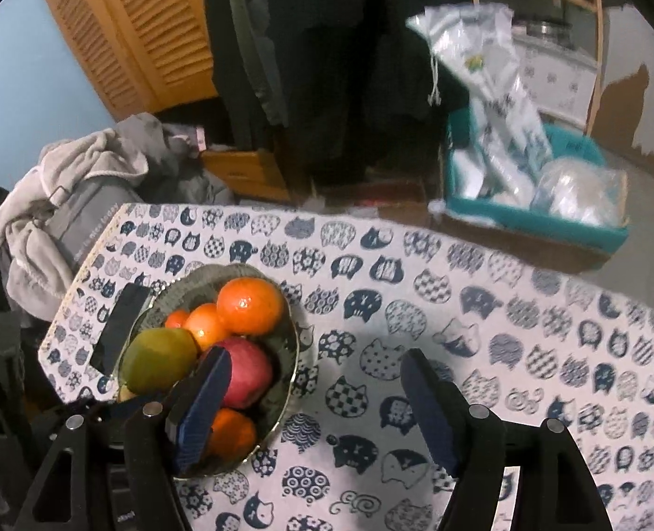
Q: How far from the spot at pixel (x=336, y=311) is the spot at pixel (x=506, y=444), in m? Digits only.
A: 0.237
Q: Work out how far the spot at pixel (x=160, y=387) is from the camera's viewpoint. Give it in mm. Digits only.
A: 204
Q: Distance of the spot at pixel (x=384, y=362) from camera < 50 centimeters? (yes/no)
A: yes
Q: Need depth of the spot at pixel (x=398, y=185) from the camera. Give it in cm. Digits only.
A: 70.9
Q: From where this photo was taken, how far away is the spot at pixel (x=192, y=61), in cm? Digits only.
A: 54.5
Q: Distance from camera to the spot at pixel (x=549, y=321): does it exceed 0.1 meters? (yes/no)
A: yes
